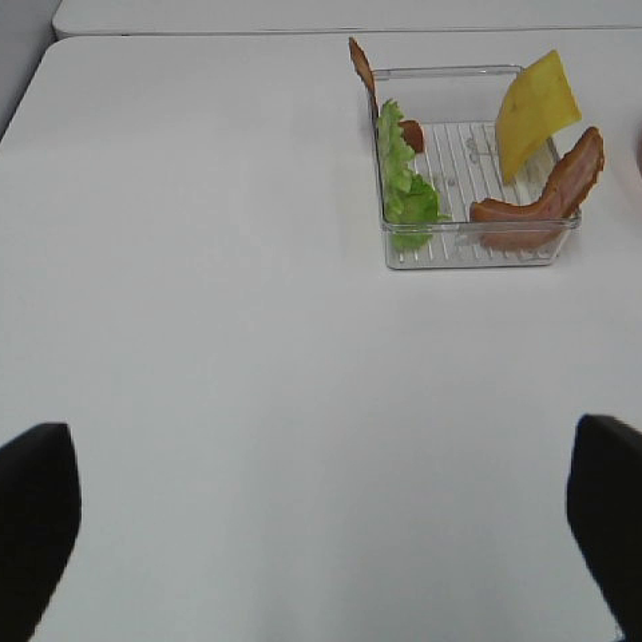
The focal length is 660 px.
Left or right: where is the lettuce relative to the jaws? Answer in JSON.
=> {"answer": "right"}
Approach-axis distance from fingertips to the lettuce, please. I need it in metres. A rough figure will do. Answer in JSON.
=> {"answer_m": 0.37}
